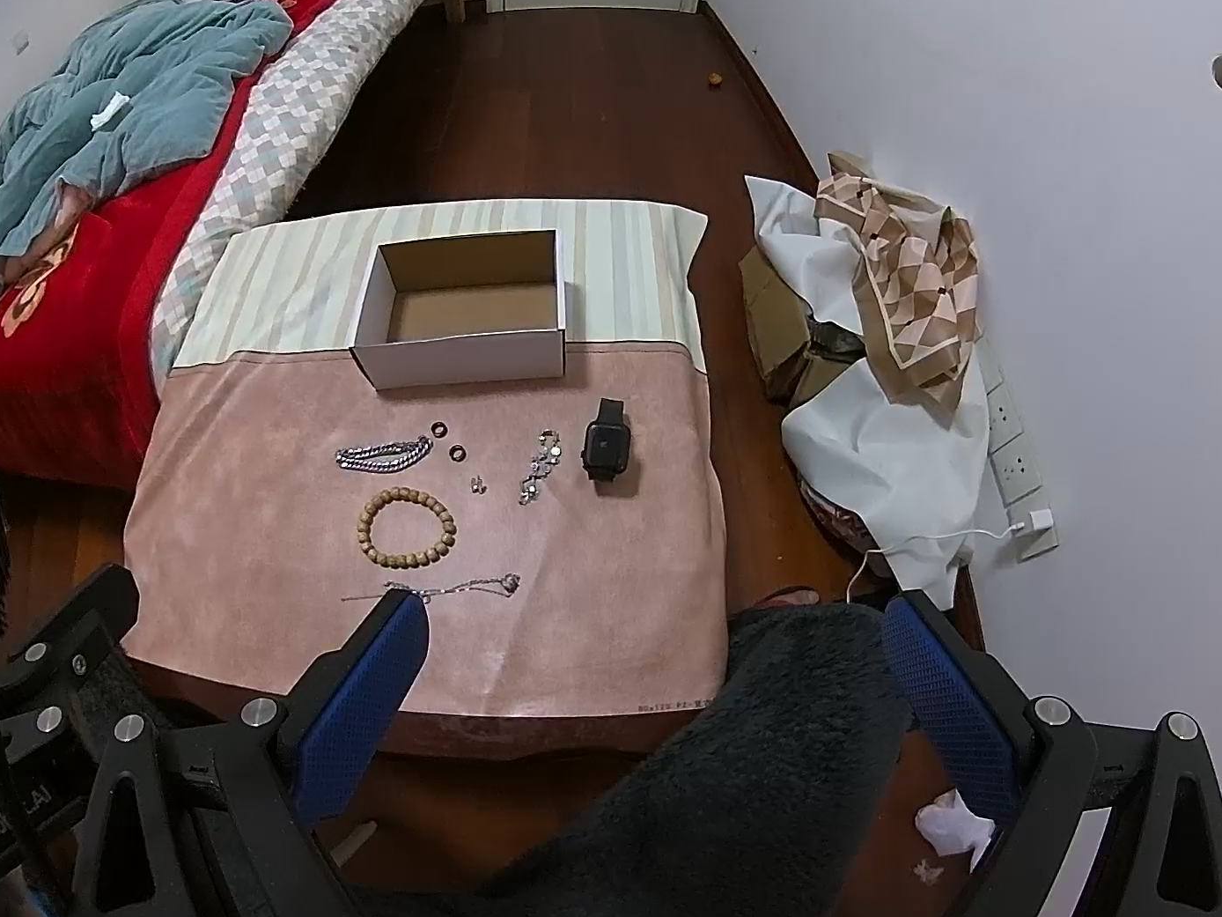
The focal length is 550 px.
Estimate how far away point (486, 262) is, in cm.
49.1
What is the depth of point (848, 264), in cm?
91.3
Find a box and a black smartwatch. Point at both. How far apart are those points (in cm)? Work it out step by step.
Box: pixel (471, 306), depth ≈ 50.5 cm
Black smartwatch: pixel (607, 433), depth ≈ 41.2 cm
Difference across the image ≈ 19.2 cm
Depth difference = 50.5 − 41.2 = 9.3 cm
Distance = √(difference across the image² + depth difference²) = √(19.2² + 9.3²) = 21.3 cm
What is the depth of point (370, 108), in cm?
135.6
